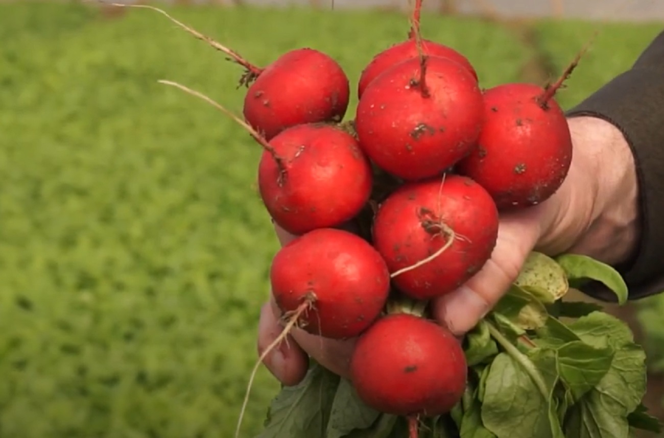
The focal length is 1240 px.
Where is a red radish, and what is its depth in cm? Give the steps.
Location: (285, 87)
Opposite edges: (114, 3), (345, 111)
Size in the image = sqrt((345 - 114)^2 + (111 - 3)^2) = 255 px
Actual size: about 10.6 cm
Depth = focal length * actual size / size in the image = 1240 * 10.6 / 255 = 51.5 cm
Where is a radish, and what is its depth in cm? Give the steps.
Location: (308, 174)
Opposite edges: (161, 80), (362, 208)
Size in the image = sqrt((362 - 161)^2 + (208 - 80)^2) = 238 px
Actual size: about 9.4 cm
Depth = focal length * actual size / size in the image = 1240 * 9.4 / 238 = 49.0 cm
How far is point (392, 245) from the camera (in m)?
0.490
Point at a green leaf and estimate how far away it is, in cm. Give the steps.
Location: (594, 273)
Opposite edges: (558, 256), (627, 290)
Size in the image = sqrt((627 - 558)^2 + (290 - 256)^2) = 77 px
Actual size: about 3.6 cm
Depth = focal length * actual size / size in the image = 1240 * 3.6 / 77 = 58.0 cm
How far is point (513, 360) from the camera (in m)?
0.544
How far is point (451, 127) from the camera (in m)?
0.481
